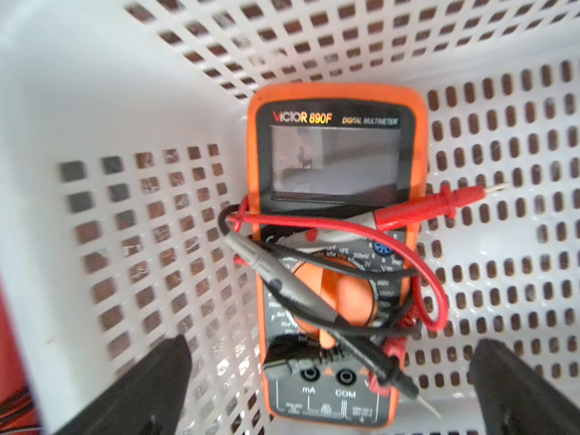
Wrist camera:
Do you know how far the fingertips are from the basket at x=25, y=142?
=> 10.9 cm
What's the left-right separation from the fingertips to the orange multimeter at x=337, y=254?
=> right 0.3 cm
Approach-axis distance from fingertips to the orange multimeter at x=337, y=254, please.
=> 4.3 cm
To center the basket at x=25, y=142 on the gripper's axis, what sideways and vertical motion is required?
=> left 9.1 cm / up 5.7 cm
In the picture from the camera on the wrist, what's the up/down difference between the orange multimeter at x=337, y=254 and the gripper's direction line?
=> up 0.1 cm
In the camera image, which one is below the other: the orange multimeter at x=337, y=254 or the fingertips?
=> the fingertips
